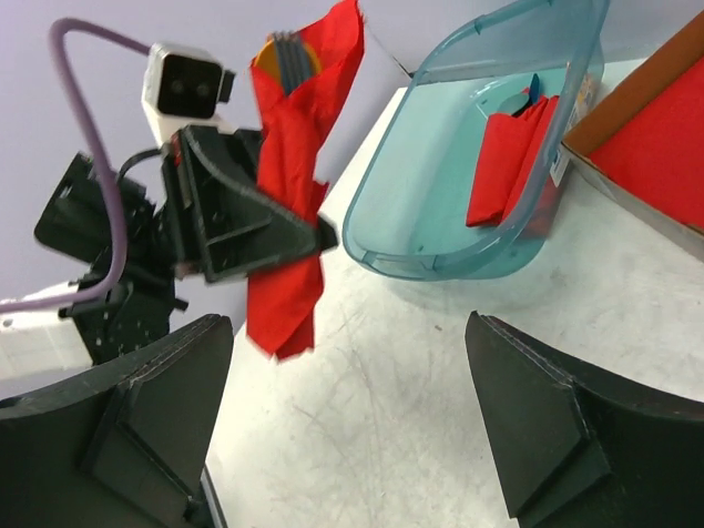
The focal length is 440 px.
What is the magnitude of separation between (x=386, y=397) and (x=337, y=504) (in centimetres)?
11.6

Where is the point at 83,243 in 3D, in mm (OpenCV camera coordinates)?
(-196, -15, 315)

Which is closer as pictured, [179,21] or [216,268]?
[216,268]

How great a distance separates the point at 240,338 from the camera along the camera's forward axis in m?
0.758

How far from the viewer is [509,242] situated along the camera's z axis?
358mm

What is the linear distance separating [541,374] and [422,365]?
14.69 inches

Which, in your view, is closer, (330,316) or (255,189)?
(255,189)

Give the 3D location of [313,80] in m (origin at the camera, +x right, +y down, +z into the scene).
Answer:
(-0.020, -0.095, 0.225)

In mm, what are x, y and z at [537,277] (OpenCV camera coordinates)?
(175, 13, 412)

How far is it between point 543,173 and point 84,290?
0.387m

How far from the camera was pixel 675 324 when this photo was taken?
1.028 ft

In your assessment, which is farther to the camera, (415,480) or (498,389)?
(415,480)

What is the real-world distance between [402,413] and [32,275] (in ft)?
1.865

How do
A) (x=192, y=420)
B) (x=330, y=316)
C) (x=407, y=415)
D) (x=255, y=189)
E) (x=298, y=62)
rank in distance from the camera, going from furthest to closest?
(x=330, y=316)
(x=407, y=415)
(x=255, y=189)
(x=298, y=62)
(x=192, y=420)

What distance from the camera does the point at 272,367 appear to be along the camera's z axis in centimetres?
64.5

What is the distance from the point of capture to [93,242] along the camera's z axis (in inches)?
12.45

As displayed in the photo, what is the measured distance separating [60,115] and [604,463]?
726 mm

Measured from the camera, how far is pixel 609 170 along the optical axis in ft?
1.270

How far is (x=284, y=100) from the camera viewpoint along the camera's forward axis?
0.746 feet

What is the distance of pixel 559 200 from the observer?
0.427m

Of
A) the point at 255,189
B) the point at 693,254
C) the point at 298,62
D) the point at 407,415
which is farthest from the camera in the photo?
the point at 407,415

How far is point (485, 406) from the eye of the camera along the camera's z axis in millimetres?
130

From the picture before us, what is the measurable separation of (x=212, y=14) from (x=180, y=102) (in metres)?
0.461
